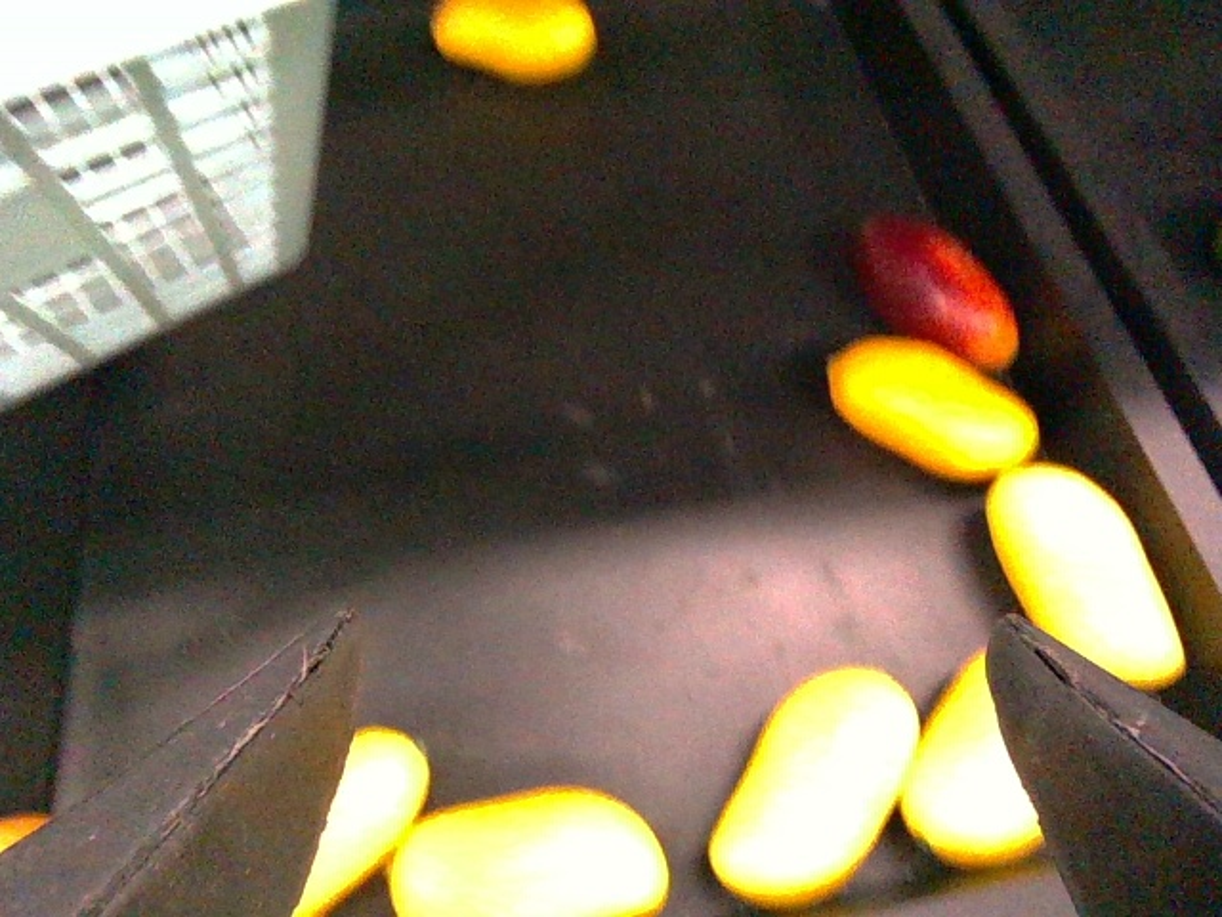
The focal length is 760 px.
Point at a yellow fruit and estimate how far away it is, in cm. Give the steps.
Position in the image: (816, 793)
Opposite edges: (752, 756), (884, 820)
Size in the image = √((884 − 752)² + (820 − 756)²) = 147 px
True size ≈ 6.5 cm
Depth = focal length × true size / size in the image = 760 × 6.5 / 147 = 33.6 cm
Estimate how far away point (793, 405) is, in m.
0.48
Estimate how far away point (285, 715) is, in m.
0.08
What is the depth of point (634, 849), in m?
0.34
